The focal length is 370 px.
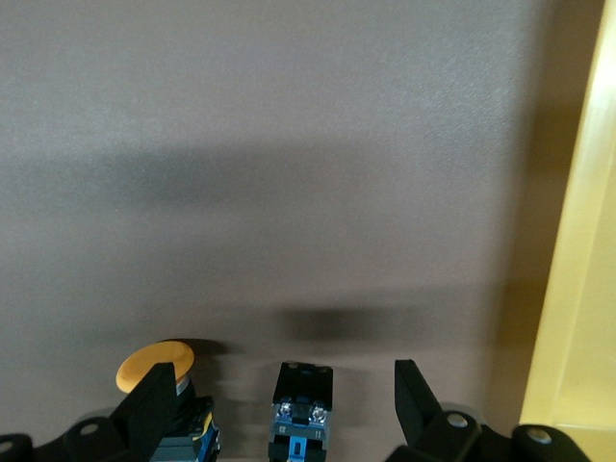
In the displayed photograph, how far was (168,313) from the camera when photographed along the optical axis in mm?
208

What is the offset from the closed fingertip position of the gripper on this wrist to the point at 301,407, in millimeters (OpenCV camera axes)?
(7, 26, 18)

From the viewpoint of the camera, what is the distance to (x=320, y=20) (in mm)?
166

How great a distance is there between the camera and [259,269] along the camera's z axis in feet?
0.65

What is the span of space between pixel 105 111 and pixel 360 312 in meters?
0.17

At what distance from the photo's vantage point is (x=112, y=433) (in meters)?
0.10

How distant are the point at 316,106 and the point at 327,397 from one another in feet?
0.47

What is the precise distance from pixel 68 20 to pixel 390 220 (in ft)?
0.59

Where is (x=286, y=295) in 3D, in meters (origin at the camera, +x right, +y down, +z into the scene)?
(-0.013, 0.034, 0.200)

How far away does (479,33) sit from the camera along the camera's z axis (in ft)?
0.53

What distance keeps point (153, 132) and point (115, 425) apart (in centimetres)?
13.2

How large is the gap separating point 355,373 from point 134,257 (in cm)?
13.8

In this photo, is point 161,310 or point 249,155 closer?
point 249,155

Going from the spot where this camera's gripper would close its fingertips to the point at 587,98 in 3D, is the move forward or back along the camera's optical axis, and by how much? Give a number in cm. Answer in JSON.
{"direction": "back", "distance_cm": 2.6}

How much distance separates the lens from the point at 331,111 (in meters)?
0.17

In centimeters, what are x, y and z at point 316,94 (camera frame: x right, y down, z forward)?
(0.3, -6.4, 17.3)

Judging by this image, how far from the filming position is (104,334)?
0.21 m

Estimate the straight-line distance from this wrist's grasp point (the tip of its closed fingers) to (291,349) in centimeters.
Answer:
4.5

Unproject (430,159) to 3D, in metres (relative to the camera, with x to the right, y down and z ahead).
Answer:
(0.057, -0.035, 0.176)

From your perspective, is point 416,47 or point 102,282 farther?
point 102,282

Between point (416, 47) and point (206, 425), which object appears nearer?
point (416, 47)

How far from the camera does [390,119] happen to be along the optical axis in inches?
6.82

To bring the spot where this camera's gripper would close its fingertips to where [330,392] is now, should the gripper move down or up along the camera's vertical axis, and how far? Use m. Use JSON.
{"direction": "down", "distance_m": 0.022}

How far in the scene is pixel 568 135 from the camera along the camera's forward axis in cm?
16.6

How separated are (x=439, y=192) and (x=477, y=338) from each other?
0.08 meters
